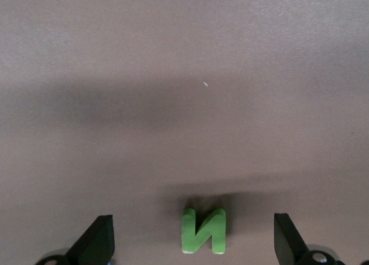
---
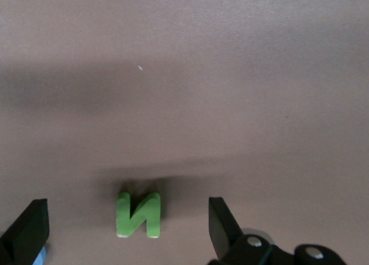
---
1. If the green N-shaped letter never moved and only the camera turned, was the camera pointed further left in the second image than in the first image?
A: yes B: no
B
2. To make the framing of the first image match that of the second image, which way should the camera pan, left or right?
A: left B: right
B
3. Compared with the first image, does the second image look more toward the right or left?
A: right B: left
A
